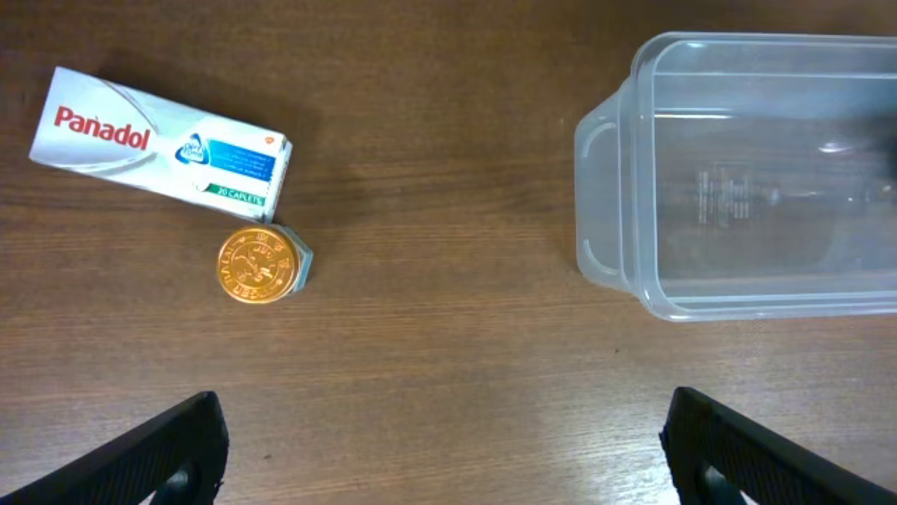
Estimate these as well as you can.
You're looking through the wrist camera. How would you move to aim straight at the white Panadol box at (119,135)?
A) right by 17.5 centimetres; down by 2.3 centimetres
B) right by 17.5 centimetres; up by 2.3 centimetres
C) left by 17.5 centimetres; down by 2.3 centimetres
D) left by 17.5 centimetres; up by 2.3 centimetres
D
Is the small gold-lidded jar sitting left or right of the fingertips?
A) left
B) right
A
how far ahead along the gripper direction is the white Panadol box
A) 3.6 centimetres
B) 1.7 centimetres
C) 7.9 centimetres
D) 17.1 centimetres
D
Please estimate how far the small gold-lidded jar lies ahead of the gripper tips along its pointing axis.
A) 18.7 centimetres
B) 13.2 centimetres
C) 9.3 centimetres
B
